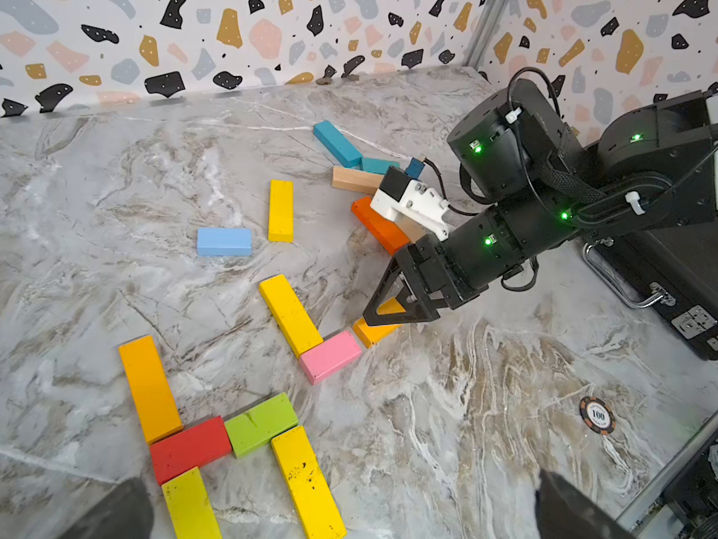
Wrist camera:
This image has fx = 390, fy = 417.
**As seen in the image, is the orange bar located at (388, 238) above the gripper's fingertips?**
Yes.

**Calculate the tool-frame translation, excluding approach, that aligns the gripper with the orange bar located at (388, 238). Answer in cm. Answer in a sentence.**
In the end effector's frame, pointing the fingers straight at the orange bar located at (388, 238) calls for a shift of 6.1 cm to the right and 9.7 cm down.

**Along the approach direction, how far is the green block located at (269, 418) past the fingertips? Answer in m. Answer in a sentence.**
The green block located at (269, 418) lies ahead of the gripper tips, along the gripper axis, by 0.194 m.

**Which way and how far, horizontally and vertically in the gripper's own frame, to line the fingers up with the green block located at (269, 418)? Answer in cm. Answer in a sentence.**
In the gripper's frame, pointing the fingers straight at the green block located at (269, 418) calls for a shift of 6.4 cm to the left and 17.6 cm down.

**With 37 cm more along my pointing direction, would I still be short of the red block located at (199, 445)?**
No.

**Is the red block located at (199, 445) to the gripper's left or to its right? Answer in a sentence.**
Compared with the jaws, the red block located at (199, 445) is off to the left.

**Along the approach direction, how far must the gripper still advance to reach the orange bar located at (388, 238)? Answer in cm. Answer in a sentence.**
Only counting the approach direction, the orange bar located at (388, 238) is forward of the fingertip plane by 40.1 cm.

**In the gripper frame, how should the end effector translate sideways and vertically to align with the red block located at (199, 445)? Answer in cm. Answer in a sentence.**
The sideways and vertical offset from the gripper's axis to the red block located at (199, 445) is 11.8 cm to the left and 17.8 cm down.

